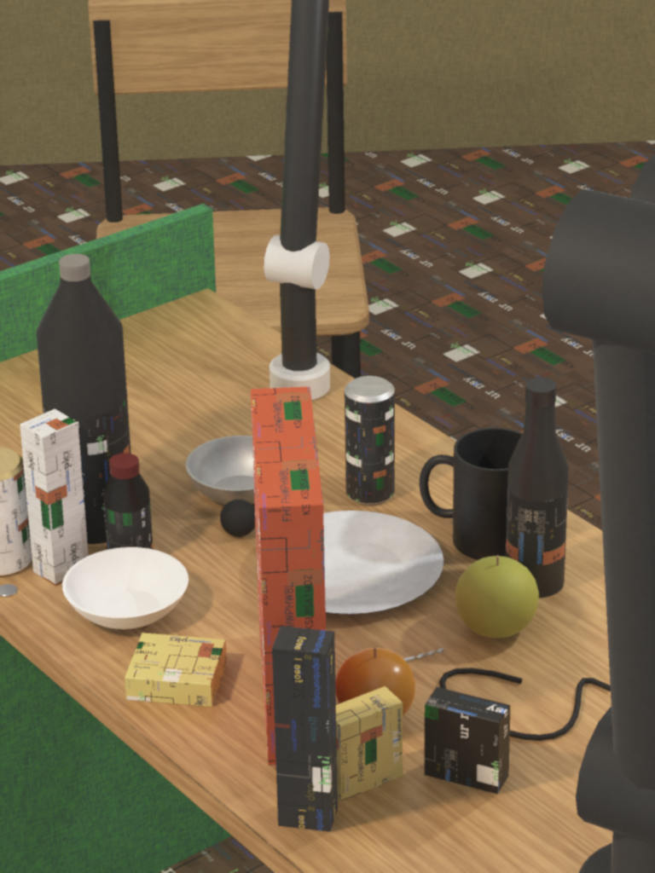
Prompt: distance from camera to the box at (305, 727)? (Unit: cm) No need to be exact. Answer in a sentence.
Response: I'd say 217 cm.

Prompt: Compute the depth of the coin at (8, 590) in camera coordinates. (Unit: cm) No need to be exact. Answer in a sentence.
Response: It's about 255 cm away.

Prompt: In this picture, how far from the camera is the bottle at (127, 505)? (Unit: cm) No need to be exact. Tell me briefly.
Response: Estimated at 254 cm.

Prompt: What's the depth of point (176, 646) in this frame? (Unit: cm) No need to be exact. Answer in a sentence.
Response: It's 242 cm away.

